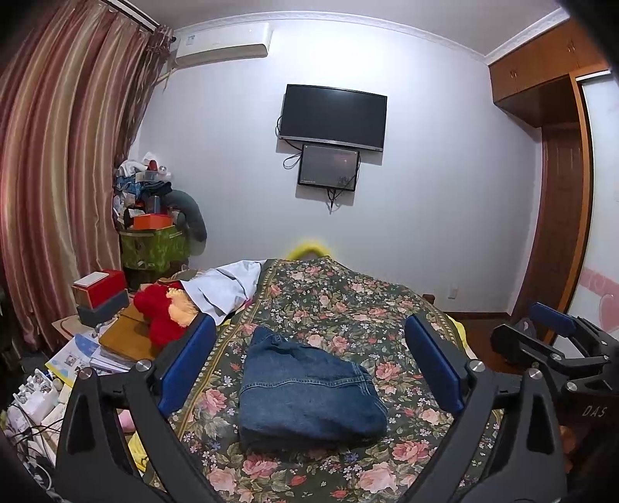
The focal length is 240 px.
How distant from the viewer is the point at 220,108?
5.096 ft

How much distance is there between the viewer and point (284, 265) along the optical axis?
1.065 metres

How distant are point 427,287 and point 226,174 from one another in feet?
6.106

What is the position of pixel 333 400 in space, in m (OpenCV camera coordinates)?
(0.038, 0.247, 0.331)

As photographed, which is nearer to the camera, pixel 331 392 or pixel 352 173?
pixel 331 392

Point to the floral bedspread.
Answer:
(348, 309)

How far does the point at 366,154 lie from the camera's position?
1595 mm

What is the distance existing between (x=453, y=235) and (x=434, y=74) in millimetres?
1398

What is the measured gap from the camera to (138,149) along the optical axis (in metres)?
1.637

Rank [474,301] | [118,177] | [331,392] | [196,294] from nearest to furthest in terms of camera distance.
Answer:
[331,392] → [196,294] → [118,177] → [474,301]

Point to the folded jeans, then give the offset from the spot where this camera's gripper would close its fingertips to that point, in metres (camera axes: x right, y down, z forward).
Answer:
[310, 391], offset (0.000, 0.204, 0.219)

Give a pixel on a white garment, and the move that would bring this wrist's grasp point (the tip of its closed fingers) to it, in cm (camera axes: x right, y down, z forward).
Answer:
(228,286), offset (-29.9, 10.0, 69.8)

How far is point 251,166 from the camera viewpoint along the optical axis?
1.661 metres

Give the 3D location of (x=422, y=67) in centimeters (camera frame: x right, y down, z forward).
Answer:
(92.9, -150.2, 137.4)

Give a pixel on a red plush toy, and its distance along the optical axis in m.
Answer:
(162, 313), 0.578 m

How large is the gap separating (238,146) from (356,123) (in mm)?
888

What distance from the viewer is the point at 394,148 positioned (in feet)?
5.155

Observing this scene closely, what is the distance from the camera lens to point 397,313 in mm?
770

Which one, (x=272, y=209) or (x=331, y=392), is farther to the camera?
(x=272, y=209)

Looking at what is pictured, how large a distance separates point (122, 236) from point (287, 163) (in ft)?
4.400

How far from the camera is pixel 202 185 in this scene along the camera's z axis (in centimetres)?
170.6
